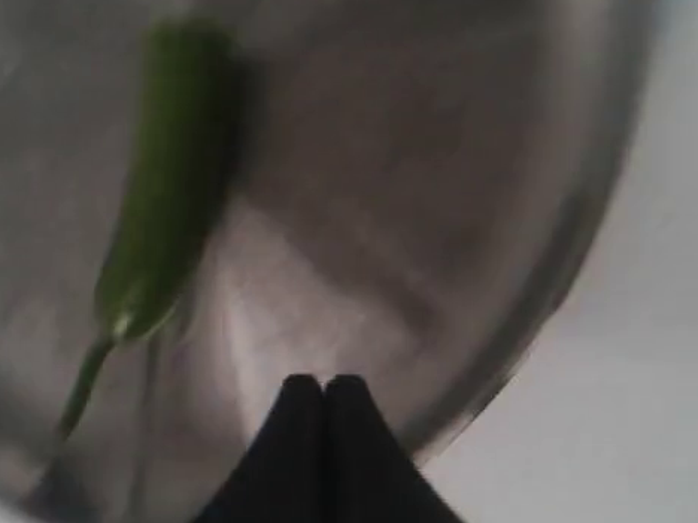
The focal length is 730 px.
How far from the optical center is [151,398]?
0.791 ft

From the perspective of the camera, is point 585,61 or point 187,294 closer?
point 585,61

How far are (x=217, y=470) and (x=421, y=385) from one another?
0.072 metres

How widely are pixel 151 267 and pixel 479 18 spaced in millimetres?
120

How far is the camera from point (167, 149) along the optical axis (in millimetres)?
210

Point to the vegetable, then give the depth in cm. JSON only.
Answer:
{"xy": [166, 207], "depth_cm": 21.5}

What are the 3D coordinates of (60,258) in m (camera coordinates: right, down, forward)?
(-0.098, -0.001, 0.247)

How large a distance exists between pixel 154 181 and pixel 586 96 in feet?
0.409

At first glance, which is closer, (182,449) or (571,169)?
(571,169)

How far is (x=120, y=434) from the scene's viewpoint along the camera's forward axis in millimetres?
243

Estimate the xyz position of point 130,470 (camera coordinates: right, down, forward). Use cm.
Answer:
(-7.2, 6.8, 24.1)

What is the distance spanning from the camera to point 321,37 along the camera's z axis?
22.2cm

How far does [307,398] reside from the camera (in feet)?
0.344

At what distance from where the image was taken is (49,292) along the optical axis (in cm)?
24.9

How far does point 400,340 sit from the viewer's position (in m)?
0.216

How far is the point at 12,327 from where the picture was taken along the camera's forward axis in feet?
0.832

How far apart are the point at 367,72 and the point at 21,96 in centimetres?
12.0

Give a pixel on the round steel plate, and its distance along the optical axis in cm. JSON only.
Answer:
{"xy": [437, 133], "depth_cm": 21.5}
